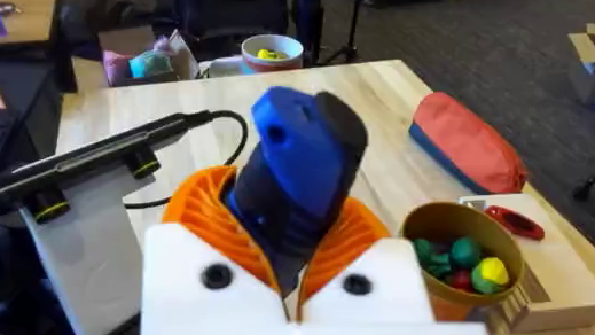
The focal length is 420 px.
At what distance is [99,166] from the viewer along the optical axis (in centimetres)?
25.5

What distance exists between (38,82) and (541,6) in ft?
15.517

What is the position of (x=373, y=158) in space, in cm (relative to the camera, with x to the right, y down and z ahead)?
(13.5, -1.5, 75.5)

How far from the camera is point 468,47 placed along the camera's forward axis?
133.33 inches

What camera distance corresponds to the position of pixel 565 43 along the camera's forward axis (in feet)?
11.774

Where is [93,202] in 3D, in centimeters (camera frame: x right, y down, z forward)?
(-12.9, 2.2, 26.1)

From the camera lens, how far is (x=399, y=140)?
80.4cm

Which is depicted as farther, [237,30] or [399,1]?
[399,1]

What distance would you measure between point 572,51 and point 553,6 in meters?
1.077

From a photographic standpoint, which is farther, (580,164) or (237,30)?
(580,164)

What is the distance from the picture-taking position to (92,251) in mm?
263

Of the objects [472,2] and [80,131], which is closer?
[80,131]

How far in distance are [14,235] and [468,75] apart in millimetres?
3176

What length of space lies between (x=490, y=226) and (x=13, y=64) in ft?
3.045

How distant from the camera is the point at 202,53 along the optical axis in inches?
72.71

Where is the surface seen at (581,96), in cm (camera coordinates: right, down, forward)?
(191.9, -47.7, 287.6)

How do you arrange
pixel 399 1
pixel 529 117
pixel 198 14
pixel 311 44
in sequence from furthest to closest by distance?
1. pixel 399 1
2. pixel 529 117
3. pixel 311 44
4. pixel 198 14

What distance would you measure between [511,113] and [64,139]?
2.672 metres

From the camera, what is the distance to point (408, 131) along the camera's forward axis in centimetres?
82.3

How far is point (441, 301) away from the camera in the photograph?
0.470m

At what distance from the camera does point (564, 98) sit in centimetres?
290.5

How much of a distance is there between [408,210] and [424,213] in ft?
0.407

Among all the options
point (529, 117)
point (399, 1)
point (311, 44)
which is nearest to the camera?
point (311, 44)
